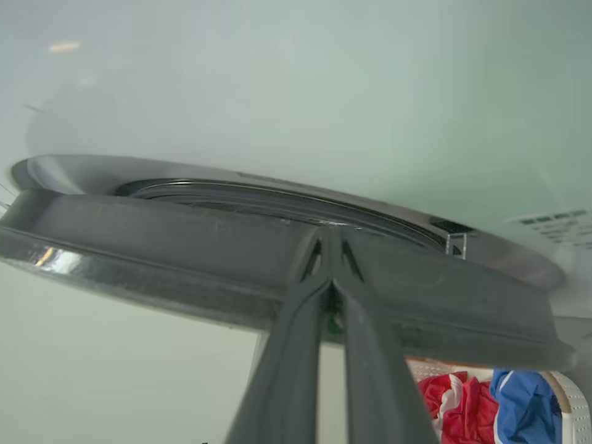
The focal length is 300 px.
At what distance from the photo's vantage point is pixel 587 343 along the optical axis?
1.406 feet

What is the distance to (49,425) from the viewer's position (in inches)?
17.98

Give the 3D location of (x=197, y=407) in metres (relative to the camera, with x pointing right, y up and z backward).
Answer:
(-0.167, -0.316, -0.533)

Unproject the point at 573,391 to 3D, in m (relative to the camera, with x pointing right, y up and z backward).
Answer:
(0.360, -0.222, -0.352)

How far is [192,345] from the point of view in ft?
1.648

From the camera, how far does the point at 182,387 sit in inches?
20.23

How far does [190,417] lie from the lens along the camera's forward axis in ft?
1.750

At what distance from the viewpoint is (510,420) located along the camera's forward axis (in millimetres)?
386

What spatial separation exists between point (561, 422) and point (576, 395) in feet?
0.144

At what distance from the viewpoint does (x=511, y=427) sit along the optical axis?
38.1 centimetres

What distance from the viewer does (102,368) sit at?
0.471m

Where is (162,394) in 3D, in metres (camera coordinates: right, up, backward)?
(-0.213, -0.277, -0.506)

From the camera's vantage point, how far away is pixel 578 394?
13.91 inches
